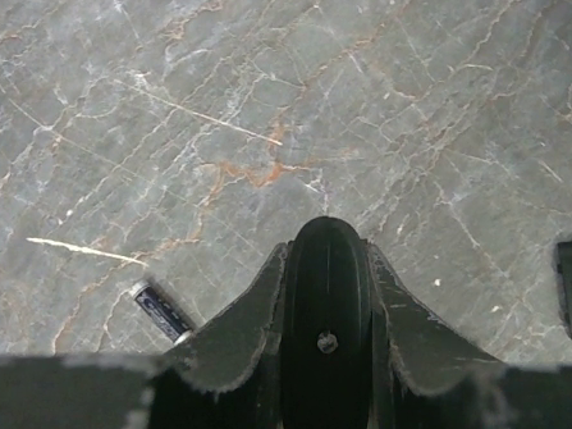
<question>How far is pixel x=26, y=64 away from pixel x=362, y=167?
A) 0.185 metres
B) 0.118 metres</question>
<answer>A</answer>
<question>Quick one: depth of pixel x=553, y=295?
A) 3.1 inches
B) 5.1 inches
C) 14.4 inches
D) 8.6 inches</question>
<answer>D</answer>
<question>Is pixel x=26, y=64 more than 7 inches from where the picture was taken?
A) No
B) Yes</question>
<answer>B</answer>
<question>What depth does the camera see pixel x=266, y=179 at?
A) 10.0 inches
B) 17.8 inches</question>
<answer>A</answer>
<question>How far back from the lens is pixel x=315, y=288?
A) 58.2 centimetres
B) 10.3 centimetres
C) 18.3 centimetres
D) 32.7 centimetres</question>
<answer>B</answer>
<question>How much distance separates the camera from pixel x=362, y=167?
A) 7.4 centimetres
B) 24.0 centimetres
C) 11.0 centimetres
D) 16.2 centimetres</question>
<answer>B</answer>
